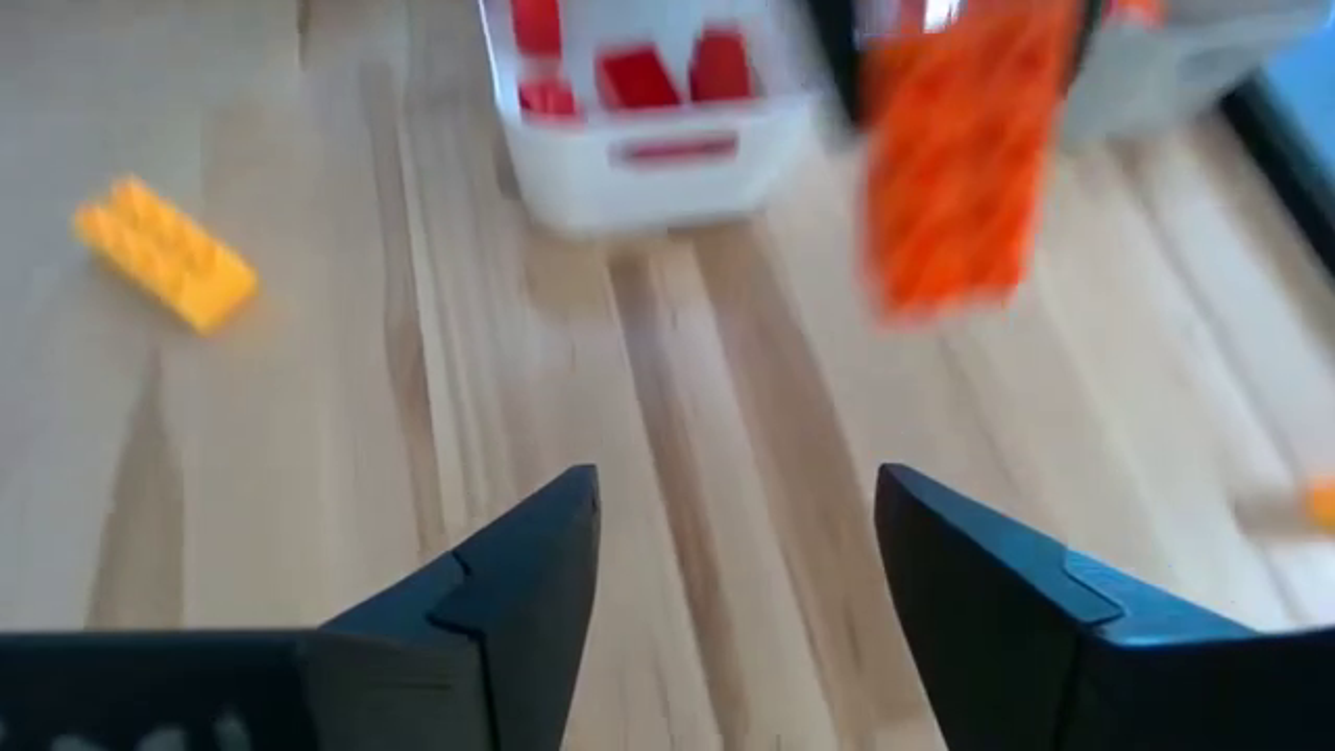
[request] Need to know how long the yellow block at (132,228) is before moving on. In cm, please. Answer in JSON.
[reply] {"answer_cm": 6.7}
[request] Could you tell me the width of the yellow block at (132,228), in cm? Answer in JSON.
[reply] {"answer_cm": 3.3}
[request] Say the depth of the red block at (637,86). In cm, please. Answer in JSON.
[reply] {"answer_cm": 33.7}
